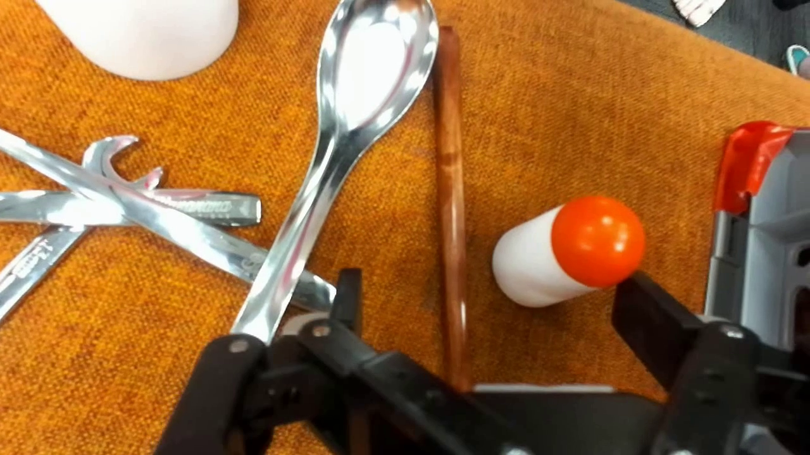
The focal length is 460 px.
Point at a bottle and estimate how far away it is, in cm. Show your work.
Position in the image: (566, 254)
Edges: (555, 208), (581, 295)
Size in the image = sqrt((581 - 555)**2 + (295 - 208)**2) = 91 px
True size ~ 2.9 cm
Distance from the camera = focal length * true size / size in the image = 460 * 2.9 / 91 = 14.7 cm
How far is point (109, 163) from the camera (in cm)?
17.4
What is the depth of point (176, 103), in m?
0.189
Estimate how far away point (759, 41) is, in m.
0.986
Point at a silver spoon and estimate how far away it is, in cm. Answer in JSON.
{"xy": [381, 36], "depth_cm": 18.3}
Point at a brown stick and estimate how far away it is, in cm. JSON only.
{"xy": [448, 60], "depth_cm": 20.5}
